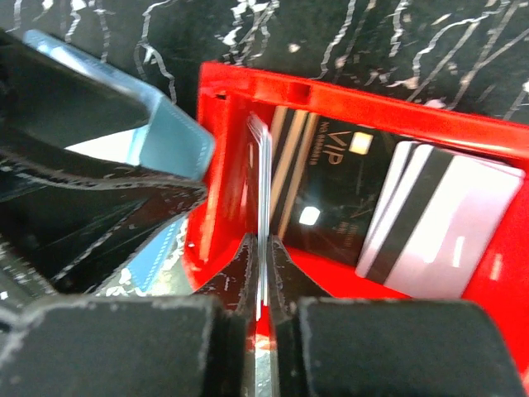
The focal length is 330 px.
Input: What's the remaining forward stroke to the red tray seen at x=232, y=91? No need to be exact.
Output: The remaining forward travel before the fingers are even with the red tray seen at x=232, y=91 is 5 cm.
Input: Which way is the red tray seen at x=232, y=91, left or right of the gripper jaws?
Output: To bring the tool in line with the red tray seen at x=232, y=91, nudge it left.
